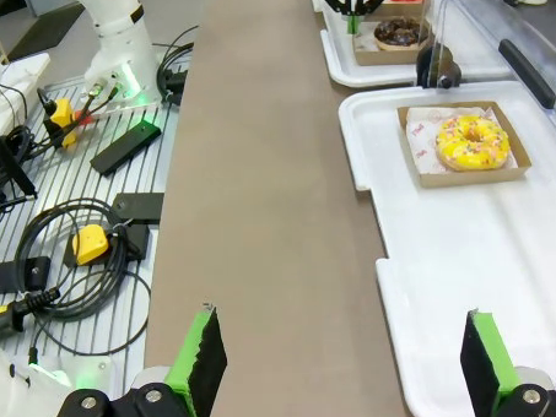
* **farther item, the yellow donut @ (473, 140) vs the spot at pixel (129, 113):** The spot at pixel (129, 113)
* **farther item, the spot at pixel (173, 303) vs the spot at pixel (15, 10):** The spot at pixel (15, 10)
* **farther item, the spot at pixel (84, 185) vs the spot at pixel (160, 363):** The spot at pixel (84, 185)
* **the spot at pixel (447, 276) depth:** 16.6 inches
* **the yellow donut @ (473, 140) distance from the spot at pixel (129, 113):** 29.2 inches
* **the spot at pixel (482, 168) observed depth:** 19.0 inches
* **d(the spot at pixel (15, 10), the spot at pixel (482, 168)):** 210.8 inches
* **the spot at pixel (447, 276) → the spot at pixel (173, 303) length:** 11.2 inches
